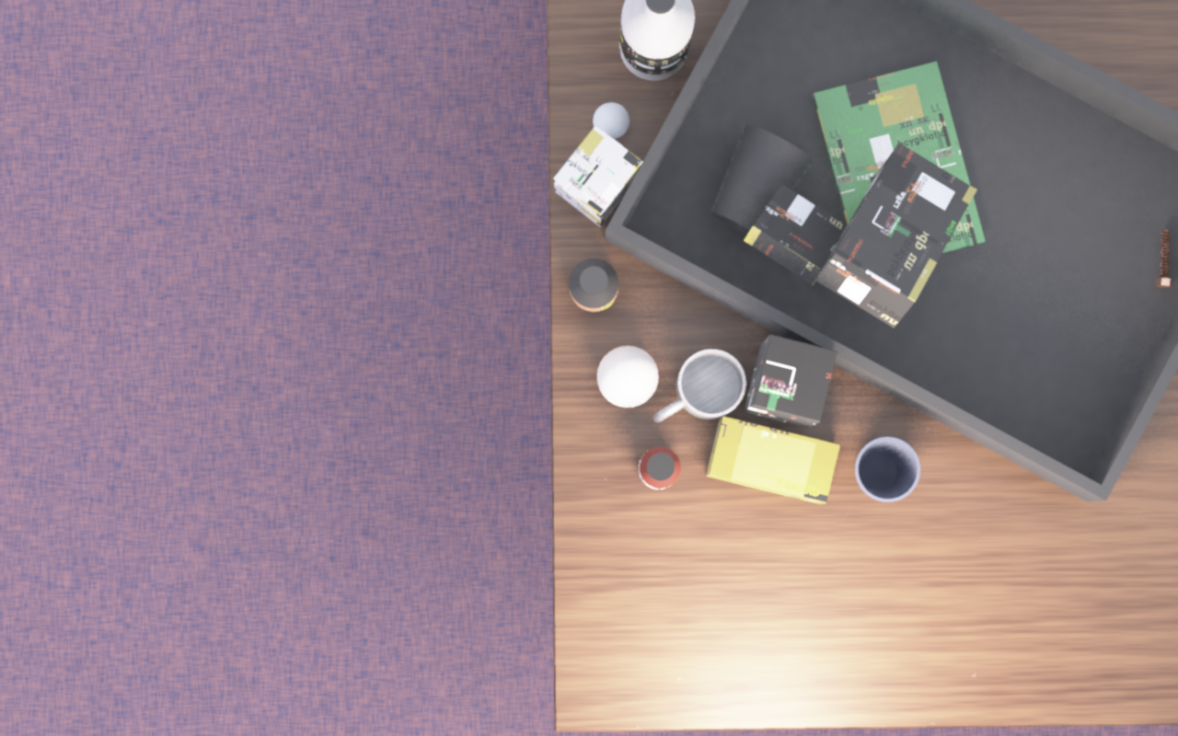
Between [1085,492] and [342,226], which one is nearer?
[1085,492]

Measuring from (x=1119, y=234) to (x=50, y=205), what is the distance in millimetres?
1542

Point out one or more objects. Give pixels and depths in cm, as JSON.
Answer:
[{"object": "bottle", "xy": [659, 467], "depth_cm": 304.1}, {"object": "box", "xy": [773, 460], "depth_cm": 306.7}]

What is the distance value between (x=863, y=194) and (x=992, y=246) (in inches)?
6.04

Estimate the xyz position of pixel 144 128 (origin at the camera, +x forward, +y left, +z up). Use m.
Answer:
(3.949, 0.612, 0.330)

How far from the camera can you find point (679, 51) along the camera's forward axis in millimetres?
3018

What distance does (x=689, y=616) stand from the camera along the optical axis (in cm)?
313.6

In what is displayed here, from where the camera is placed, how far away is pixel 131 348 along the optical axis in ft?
12.90

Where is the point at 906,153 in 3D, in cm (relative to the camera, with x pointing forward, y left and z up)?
(302.3, -33.5, 22.6)

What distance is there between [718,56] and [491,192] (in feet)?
2.75

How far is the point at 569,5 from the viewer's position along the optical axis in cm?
317.2

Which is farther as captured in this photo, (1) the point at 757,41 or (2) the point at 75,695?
(2) the point at 75,695

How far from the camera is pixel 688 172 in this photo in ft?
10.37

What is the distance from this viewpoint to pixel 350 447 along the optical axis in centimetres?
392.4

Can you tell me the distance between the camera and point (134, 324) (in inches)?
154.88

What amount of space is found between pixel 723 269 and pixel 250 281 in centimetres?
99.4

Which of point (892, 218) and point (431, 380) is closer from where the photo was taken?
point (892, 218)

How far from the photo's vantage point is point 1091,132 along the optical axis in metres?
3.16
